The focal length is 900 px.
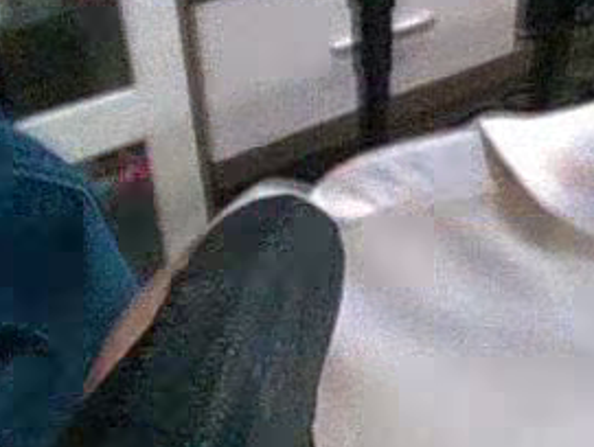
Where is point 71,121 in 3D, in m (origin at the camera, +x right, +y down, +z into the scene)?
(-0.239, -0.108, 0.998)

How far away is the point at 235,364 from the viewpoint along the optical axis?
0.229 feet

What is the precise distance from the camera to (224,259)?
0.273ft

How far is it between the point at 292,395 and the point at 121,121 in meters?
0.974

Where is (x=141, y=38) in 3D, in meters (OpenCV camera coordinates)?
(-0.166, -0.199, 0.990)

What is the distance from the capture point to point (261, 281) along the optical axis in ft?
0.260

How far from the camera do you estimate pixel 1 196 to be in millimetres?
336

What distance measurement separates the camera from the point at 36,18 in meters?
0.950

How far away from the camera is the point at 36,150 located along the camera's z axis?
34.3cm

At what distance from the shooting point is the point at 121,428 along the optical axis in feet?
0.213

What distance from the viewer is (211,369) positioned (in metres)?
0.069

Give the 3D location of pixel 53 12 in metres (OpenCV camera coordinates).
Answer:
(-0.247, -0.217, 0.954)

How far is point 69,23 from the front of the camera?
3.167 ft
